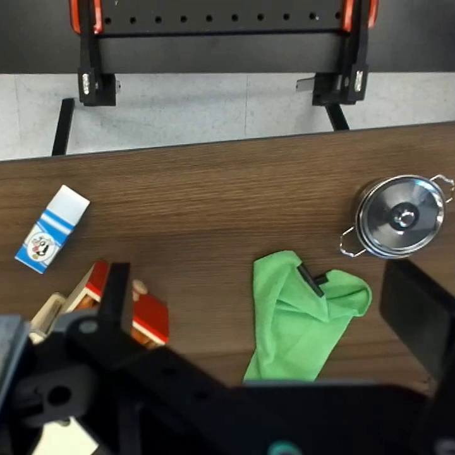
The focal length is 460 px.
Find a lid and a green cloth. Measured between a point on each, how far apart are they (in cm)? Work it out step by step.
Lid: pixel (400, 210), depth ~ 55.5 cm
Green cloth: pixel (303, 320), depth ~ 60.7 cm
Gap in the image plane ~ 17.5 cm
Depth gap = 60.7 - 55.5 = 5.2 cm
Straight-line distance = sqrt(gap in the image plane**2 + depth gap**2) = sqrt(17.5**2 + 5.2**2) = 18.3 cm
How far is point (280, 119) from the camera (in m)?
1.23
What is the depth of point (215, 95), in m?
1.22
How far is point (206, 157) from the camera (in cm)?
56.2
